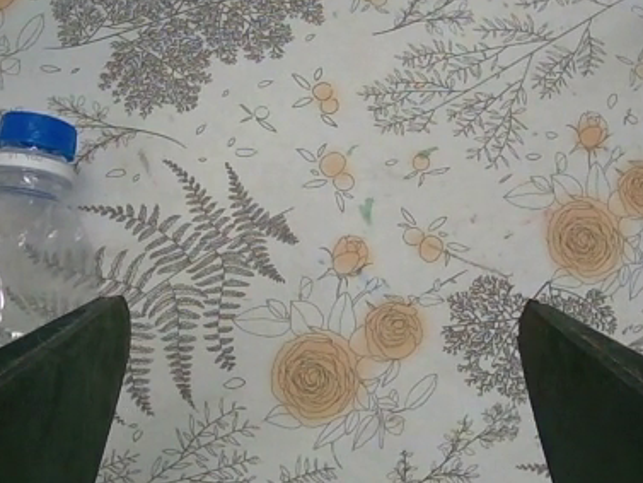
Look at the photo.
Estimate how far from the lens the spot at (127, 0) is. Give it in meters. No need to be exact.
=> 0.32 m.
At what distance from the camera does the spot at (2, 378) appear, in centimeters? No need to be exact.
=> 10 cm.
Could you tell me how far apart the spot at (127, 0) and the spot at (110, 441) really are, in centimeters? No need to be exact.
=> 20 cm.
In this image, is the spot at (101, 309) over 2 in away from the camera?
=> Yep.
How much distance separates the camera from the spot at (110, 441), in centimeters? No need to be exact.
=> 29 cm.
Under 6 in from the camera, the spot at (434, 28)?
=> Nope.
